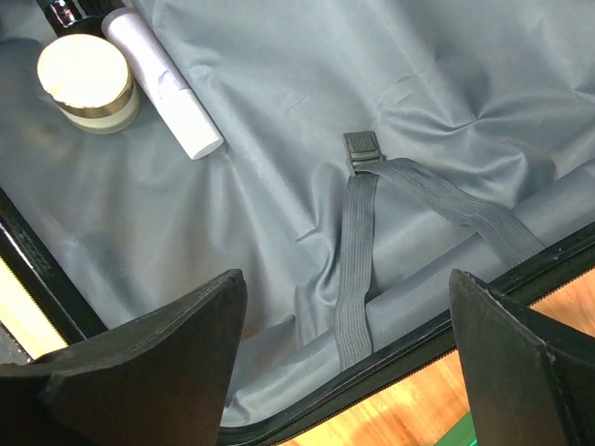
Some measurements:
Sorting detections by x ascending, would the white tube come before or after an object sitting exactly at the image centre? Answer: Before
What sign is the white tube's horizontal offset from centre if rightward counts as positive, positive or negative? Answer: Negative
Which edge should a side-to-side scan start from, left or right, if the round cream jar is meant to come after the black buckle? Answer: Right
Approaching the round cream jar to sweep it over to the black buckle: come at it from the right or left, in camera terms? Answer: Left
